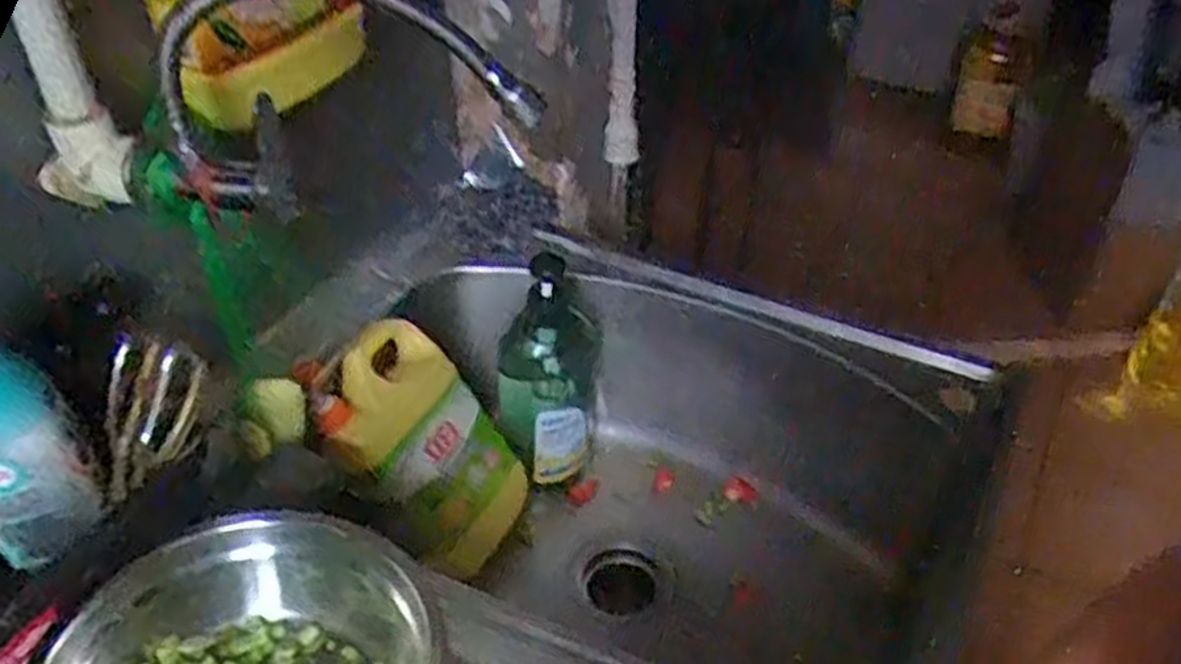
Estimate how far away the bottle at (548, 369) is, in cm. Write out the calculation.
Edges: (558, 253), (538, 488)
True span ≈ 23.2 cm
Span in pixels = √((558 − 538)² + (488 − 253)²) = 236 px
Focal length ≈ 960 px
Depth = focal length × true span / span in pixels = 960 × 23.2 / 236 = 94.4 cm
